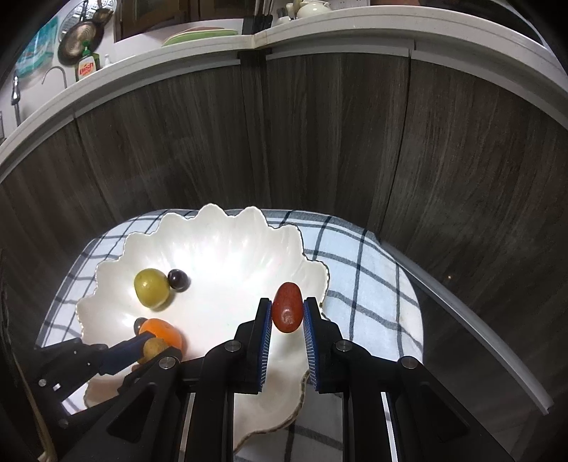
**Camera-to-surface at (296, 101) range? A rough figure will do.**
roughly 38 cm

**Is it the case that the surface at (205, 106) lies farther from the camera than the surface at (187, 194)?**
no

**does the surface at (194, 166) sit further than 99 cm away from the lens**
no

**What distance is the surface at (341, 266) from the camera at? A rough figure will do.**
roughly 27 cm

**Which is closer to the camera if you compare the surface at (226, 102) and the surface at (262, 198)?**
the surface at (226, 102)

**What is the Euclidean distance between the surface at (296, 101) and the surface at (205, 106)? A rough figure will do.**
roughly 21 cm

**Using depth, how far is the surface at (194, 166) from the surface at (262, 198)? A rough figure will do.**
roughly 25 cm

